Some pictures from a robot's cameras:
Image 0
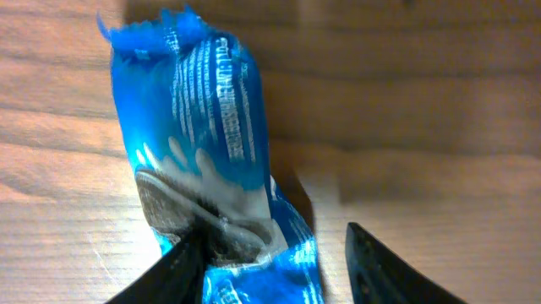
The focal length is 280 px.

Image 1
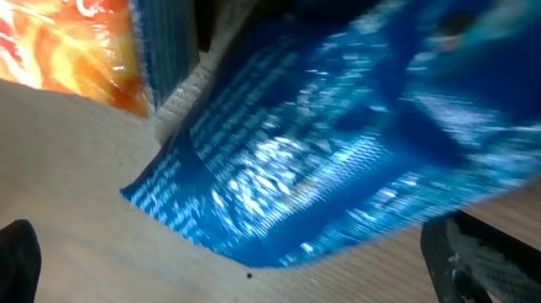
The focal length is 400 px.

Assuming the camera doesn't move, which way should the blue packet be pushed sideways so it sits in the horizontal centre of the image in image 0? Right
